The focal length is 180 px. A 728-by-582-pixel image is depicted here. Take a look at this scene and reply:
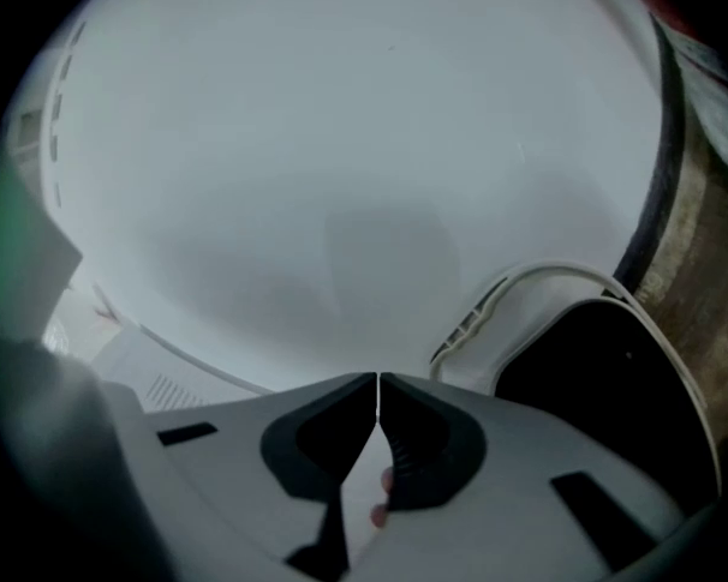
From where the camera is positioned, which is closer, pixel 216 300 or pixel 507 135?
pixel 507 135

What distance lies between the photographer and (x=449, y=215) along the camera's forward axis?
107 millimetres

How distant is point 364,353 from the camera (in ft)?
0.58

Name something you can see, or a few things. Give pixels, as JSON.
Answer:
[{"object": "container", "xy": [612, 393]}]

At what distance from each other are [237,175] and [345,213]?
8.8 centimetres

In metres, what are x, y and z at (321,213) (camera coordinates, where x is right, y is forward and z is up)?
(-0.029, 0.115, 0.052)

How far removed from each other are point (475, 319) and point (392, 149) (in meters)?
0.15

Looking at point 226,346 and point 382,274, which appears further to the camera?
point 226,346

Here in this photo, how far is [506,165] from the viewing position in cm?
8.5

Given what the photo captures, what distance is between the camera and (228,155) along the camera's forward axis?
0.10 metres

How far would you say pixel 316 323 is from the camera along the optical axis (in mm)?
166

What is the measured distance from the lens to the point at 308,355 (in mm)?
193

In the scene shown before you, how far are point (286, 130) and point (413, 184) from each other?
0.299ft

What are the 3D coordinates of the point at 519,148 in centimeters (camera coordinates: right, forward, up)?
(10.4, 7.7, 9.7)

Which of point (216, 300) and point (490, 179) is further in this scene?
point (216, 300)

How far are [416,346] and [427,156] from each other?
0.509ft

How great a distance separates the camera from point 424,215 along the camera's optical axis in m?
0.11

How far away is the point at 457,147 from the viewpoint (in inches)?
3.37
